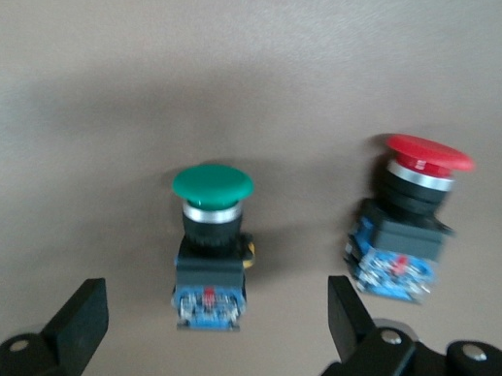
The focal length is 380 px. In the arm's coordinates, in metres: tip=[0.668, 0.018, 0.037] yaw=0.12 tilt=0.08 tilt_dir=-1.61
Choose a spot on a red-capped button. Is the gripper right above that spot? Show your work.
Red-capped button: at (410, 203)
Where the gripper would land: (219, 267)
Error right in the picture ≈ 0.088 m
Error up in the picture ≈ 0.031 m
Picture right, in the arm's axes = (cos(yaw), sin(yaw)) = (cos(0.12), sin(0.12)) = (0.993, 0.120)
Picture up, in the arm's axes = (-sin(yaw), cos(yaw)) = (-0.120, 0.993)
Move = error right × picture right + error up × picture up = 0.088 × (0.993, 0.120) + 0.031 × (-0.120, 0.993) = (0.084, 0.041) m
Goal = tip + move = (0.668, 0.018) + (0.084, 0.041) = (0.752, 0.059) m
Distance to move = √(0.084² + 0.041²) = 0.093 m
Lined up (within 0.02 m)? 0.093 ≥ 0.02, so no
